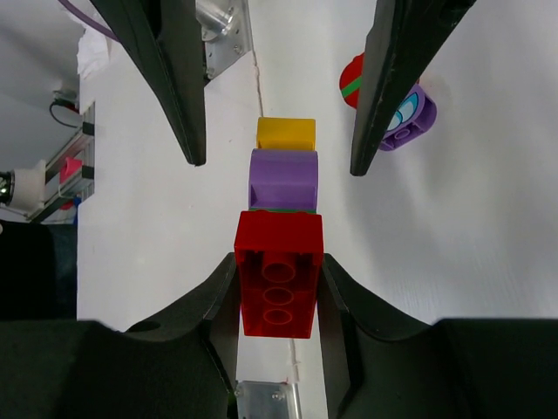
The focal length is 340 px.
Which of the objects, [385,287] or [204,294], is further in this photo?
[385,287]

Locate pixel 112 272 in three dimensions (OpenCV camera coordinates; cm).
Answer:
(-33.4, 11.3, 65.6)

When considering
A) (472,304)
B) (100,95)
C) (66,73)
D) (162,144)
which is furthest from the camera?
(66,73)

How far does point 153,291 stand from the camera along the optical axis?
55.0 centimetres

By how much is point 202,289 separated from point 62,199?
927mm

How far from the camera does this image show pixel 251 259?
128mm

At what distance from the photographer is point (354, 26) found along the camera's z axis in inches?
13.97

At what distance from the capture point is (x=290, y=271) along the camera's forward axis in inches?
5.09

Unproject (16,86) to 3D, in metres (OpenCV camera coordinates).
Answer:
(-0.905, -0.426, 1.140)

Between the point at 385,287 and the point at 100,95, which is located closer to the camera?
the point at 385,287

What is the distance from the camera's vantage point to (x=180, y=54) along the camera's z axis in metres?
0.13

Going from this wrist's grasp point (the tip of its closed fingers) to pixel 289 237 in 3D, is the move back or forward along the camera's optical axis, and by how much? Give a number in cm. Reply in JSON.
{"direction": "back", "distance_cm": 2.5}

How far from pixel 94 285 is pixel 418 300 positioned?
2.159ft

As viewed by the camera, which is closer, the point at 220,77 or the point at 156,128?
the point at 220,77

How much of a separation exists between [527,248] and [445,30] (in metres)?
0.20

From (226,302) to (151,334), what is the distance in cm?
3.5

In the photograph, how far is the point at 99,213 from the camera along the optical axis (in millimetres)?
723

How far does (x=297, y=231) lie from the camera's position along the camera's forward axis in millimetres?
126

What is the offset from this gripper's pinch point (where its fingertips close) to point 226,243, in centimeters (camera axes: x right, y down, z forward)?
(-7.4, 1.8, 29.6)

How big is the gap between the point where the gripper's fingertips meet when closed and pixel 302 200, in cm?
3.1

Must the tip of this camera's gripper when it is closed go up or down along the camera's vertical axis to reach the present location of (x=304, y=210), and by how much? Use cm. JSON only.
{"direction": "up", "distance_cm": 2.3}

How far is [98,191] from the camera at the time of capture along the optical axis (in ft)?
2.42

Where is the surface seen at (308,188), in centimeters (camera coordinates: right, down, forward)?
(1.0, -1.1, 15.5)

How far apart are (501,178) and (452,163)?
0.126ft

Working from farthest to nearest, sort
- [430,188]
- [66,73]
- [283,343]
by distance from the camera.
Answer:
[66,73]
[283,343]
[430,188]

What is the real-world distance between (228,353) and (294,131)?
0.12 meters

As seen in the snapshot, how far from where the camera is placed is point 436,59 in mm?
296
